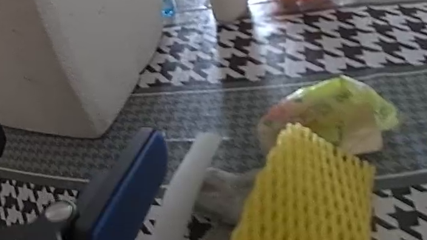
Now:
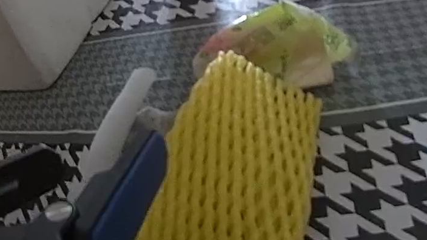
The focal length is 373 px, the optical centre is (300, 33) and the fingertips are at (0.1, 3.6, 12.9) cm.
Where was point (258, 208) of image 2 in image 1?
out of view
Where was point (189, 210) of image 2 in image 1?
out of view
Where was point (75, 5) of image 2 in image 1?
[126, 59]
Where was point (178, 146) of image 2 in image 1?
[259, 210]
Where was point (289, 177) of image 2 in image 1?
[353, 234]
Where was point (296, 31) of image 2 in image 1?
[352, 104]
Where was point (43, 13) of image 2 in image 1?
[98, 66]
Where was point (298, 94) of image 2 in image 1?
[356, 161]
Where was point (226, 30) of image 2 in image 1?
[288, 101]
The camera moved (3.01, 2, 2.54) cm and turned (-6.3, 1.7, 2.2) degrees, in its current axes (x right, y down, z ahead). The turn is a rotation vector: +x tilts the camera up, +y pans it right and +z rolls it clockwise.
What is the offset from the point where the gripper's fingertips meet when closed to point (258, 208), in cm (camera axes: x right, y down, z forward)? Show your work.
Match in image 1: out of view, so can't triangulate
Estimated depth ≈ 13.6 cm
Right of the camera ≈ -1.7 cm
Down from the camera ≈ 7.0 cm
Offset = (right, down, depth) - fingertips = (-1.7, 7.0, 13.6) - (0.1, 3.6, 12.9) = (-1.8, 3.4, 0.7) cm
Between the fingers? no
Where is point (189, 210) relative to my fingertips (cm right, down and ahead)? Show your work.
Match in image 1: out of view, so can't triangulate
Estimated depth ≈ 12.9 cm
Right of the camera ≈ -4.3 cm
Down from the camera ≈ 6.9 cm
Offset = (right, down, depth) - fingertips = (-4.3, 6.9, 12.9) - (0.1, 3.6, 12.9) = (-4.4, 3.3, 0.0) cm
Between the fingers? no
